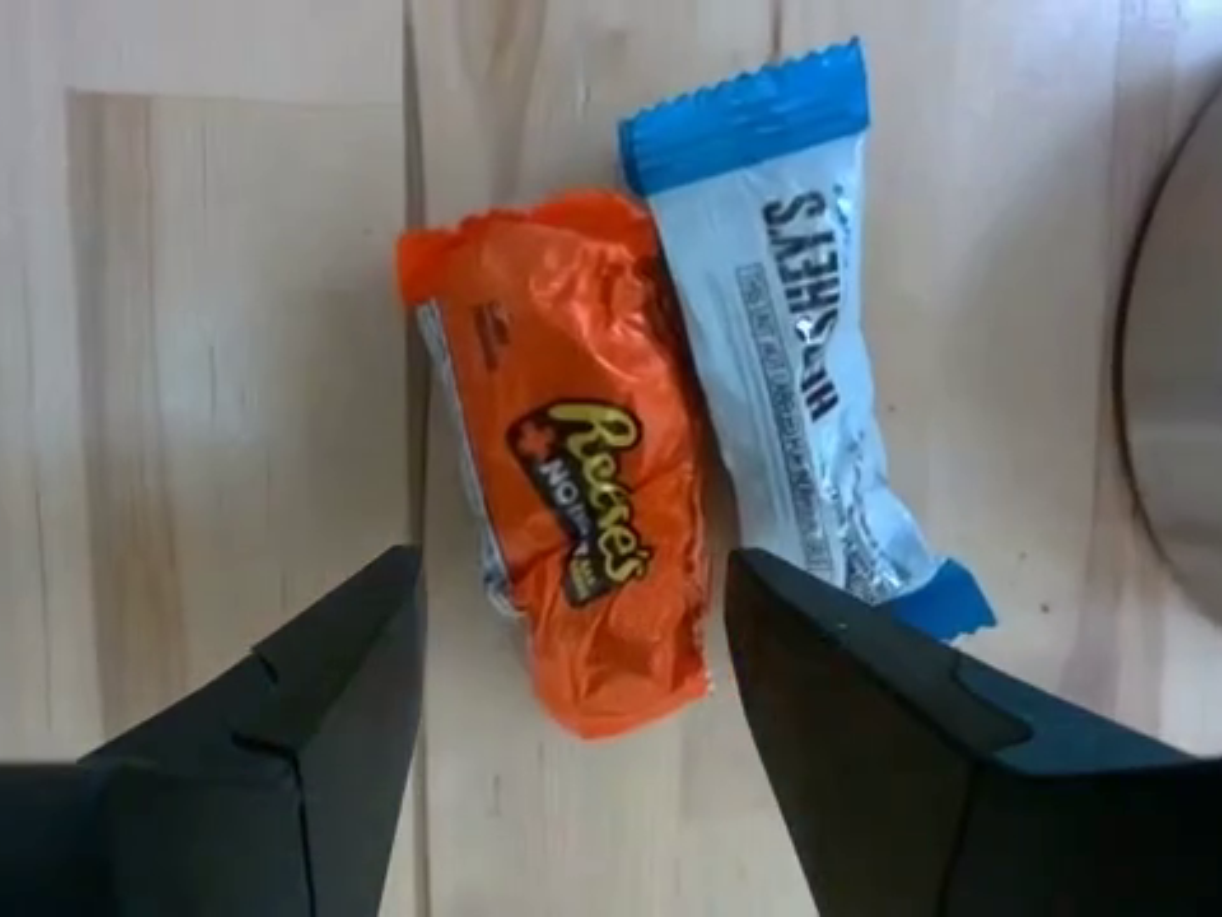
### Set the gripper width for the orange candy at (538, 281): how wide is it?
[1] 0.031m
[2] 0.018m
1

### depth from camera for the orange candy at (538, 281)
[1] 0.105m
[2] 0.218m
1

